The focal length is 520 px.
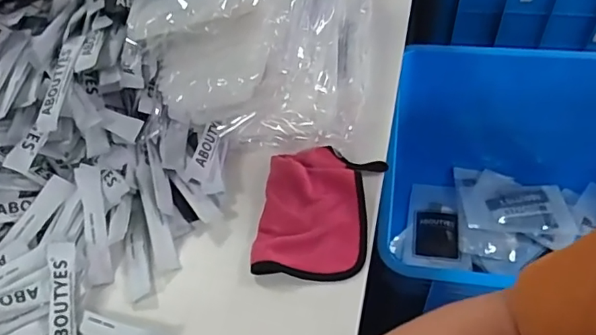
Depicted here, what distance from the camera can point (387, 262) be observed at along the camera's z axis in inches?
24.58

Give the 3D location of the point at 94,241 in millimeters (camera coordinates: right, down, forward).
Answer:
(-204, 74, 520)

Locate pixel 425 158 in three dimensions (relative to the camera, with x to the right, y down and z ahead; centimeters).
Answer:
(25.5, -1.8, 103.4)

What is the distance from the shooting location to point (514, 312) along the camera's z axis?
36.1 centimetres

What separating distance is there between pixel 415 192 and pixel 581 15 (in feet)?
1.702

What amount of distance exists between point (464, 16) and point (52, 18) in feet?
2.785

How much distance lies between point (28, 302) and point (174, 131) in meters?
0.221

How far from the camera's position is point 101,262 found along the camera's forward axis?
520 millimetres

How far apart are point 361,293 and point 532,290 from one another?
179 mm

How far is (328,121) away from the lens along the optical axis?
574 millimetres

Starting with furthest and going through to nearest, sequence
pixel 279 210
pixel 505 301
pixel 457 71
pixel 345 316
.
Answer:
pixel 457 71 → pixel 279 210 → pixel 345 316 → pixel 505 301

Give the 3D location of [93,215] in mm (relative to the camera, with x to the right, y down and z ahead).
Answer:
(-207, 48, 525)

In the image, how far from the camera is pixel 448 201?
3.344ft

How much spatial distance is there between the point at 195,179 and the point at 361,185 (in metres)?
0.177

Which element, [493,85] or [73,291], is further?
[493,85]

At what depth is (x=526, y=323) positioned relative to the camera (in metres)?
0.353

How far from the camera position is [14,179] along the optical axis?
538 millimetres

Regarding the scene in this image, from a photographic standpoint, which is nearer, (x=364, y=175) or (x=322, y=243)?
(x=322, y=243)

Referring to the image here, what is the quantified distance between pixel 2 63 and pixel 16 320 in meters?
0.259

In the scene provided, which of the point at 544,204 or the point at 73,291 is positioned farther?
the point at 544,204

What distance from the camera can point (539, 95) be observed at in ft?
3.009

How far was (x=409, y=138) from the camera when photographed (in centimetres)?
100.1

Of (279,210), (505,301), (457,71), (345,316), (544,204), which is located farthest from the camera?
(544,204)
